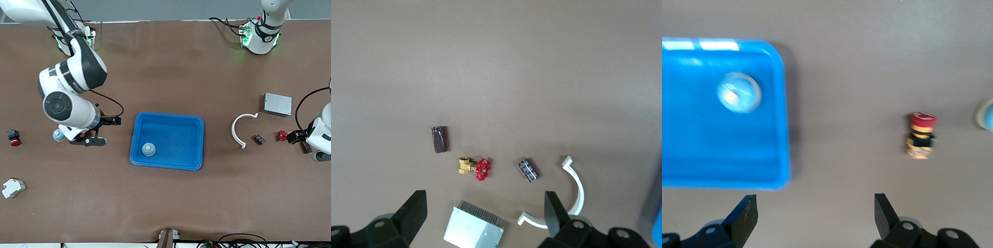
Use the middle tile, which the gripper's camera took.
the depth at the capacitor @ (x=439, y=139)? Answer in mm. Approximately 473 millimeters.
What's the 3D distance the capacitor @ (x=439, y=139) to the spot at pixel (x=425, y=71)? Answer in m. The distance is about 0.167 meters.
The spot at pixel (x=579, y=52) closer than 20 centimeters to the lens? no
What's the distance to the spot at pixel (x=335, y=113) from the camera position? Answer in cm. About 54.6 centimeters from the camera.
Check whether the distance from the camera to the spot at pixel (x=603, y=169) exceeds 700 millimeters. no
